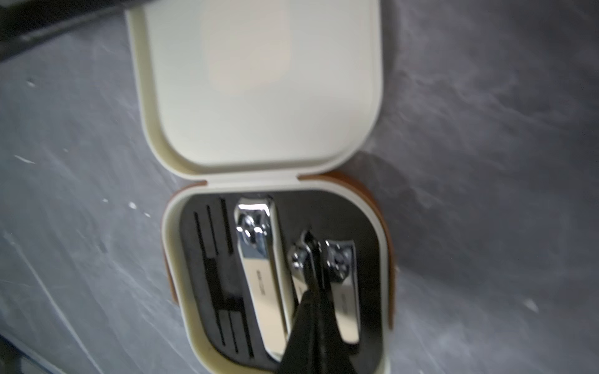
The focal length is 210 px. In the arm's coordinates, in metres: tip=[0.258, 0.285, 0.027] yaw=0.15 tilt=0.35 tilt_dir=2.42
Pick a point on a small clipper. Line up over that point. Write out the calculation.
Small clipper: at (259, 240)
Spot straight below the gripper: (313, 279)
Error right in the picture ≈ -0.020 m
Error up in the picture ≈ 0.027 m
Picture right, in the arm's axes = (cos(yaw), sin(yaw)) = (cos(0.15), sin(0.15)) = (0.989, 0.149)
Picture up, in the arm's axes = (-sin(yaw), cos(yaw)) = (-0.149, 0.989)
Move = error right × picture right + error up × picture up = -0.020 × (0.989, 0.149) + 0.027 × (-0.149, 0.989) = (-0.024, 0.024) m
Goal = tip + move = (0.258, 0.285) + (-0.024, 0.024) = (0.234, 0.309) m
Length of the move = √((-0.024)² + 0.024²) = 0.034 m
Lined up to begin with (within 0.02 m)? 0.034 ≥ 0.02, so no
